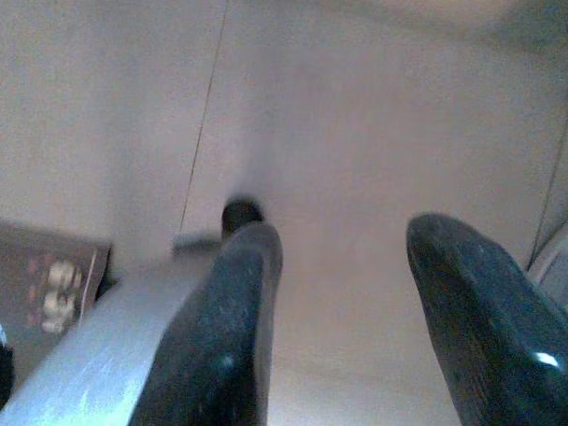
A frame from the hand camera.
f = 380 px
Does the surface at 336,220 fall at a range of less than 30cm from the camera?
no

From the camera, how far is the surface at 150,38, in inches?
22.3in

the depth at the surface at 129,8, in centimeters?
56.3cm

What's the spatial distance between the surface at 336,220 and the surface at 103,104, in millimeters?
410mm

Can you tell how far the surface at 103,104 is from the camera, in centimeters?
57.9cm

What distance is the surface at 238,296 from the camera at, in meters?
0.063m

